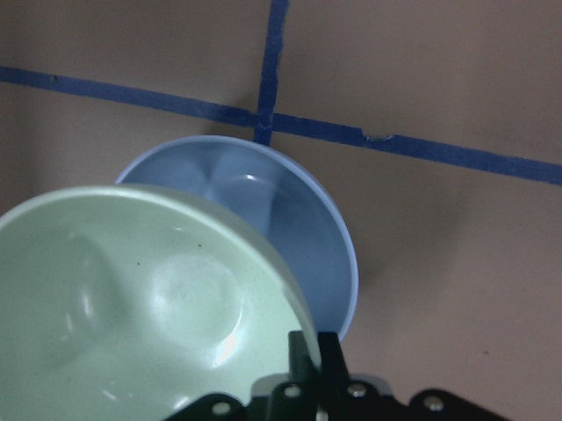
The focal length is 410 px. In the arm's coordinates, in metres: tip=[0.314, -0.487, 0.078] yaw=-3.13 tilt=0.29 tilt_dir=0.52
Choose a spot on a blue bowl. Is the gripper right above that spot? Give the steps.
Blue bowl: pixel (290, 211)
Spot straight below the gripper: (337, 278)
Error right in the picture: about -0.028 m
Error up in the picture: about 0.038 m
Picture right, in the arm's axes = (cos(yaw), sin(yaw)) = (cos(-3.13), sin(-3.13)) = (-1.000, -0.012)
Picture up, in the arm's axes = (-sin(yaw), cos(yaw)) = (0.012, -1.000)
Move = error right * picture right + error up * picture up = -0.028 * (-1.000, -0.012) + 0.038 * (0.012, -1.000) = (0.028, -0.038) m
Target = tip + move = (0.314, -0.487) + (0.028, -0.038) = (0.342, -0.525) m
Distance to move = sqrt(0.028^2 + (-0.038)^2) = 0.047 m
Lined up (within 0.02 m)? 0.047 >= 0.02, so no
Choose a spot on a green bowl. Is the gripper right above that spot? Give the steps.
Green bowl: pixel (150, 307)
Spot straight below the gripper: (337, 278)
Error right in the picture: about -0.078 m
Error up in the picture: about 0.008 m, ignoring height (the point only appears below the landing spot because of the viewpoint)
Picture right, in the arm's axes = (cos(yaw), sin(yaw)) = (cos(-3.13), sin(-3.13)) = (-1.000, -0.012)
Picture up, in the arm's axes = (-sin(yaw), cos(yaw)) = (0.012, -1.000)
Move = error right * picture right + error up * picture up = -0.078 * (-1.000, -0.012) + 0.008 * (0.012, -1.000) = (0.078, -0.007) m
Target = tip + move = (0.314, -0.487) + (0.078, -0.007) = (0.392, -0.494) m
Distance to move = sqrt(0.078^2 + (-0.007)^2) = 0.078 m
Lined up (within 0.02 m)? 0.078 >= 0.02, so no
